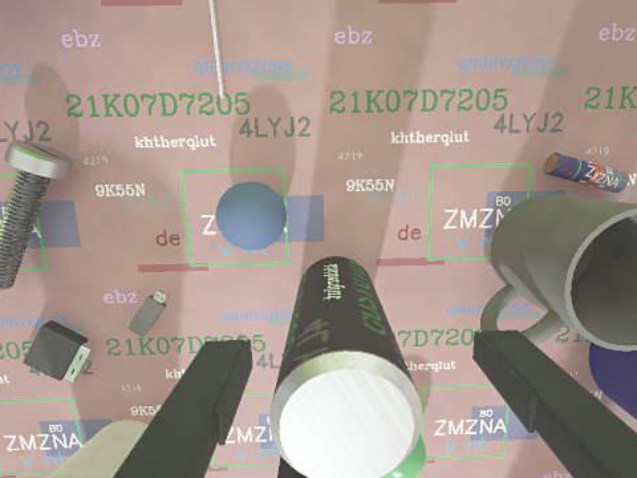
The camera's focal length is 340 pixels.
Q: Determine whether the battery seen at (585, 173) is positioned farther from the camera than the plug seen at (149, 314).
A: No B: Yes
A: A
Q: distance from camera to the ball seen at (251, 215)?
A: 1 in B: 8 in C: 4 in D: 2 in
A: B
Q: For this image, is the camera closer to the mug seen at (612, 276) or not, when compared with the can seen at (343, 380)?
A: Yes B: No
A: B
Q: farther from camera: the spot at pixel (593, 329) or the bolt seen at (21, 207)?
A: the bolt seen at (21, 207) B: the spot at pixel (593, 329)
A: A
